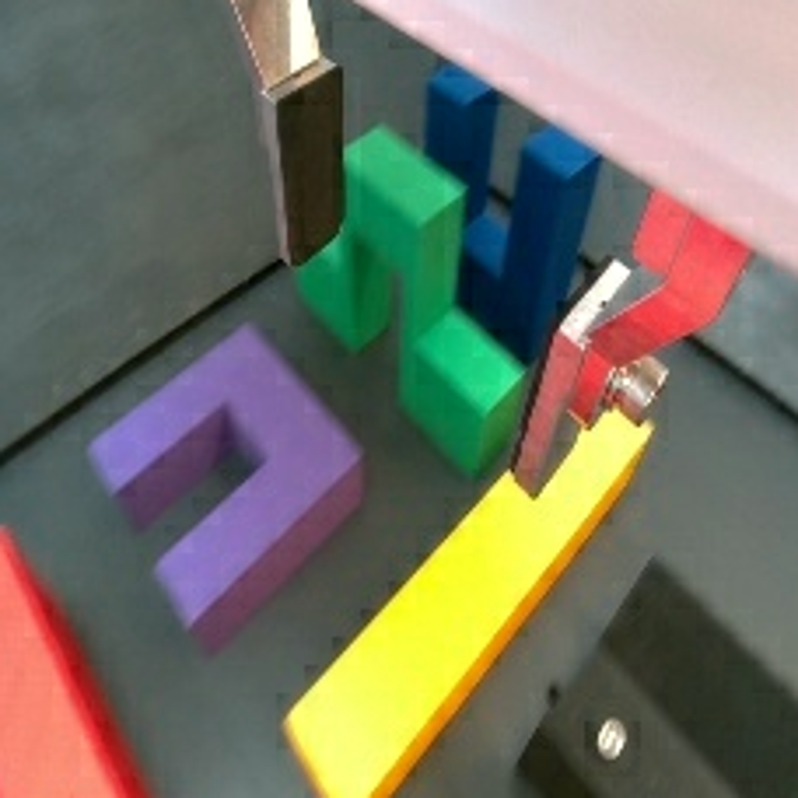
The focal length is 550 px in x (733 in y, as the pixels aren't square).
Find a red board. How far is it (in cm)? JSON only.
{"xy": [26, 729], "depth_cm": 18.8}
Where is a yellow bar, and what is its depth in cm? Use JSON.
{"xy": [362, 729], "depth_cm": 20.4}
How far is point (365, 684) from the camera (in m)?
0.212
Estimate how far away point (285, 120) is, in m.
0.122
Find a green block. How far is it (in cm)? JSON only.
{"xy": [463, 390], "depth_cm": 27.2}
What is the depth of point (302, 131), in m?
0.124
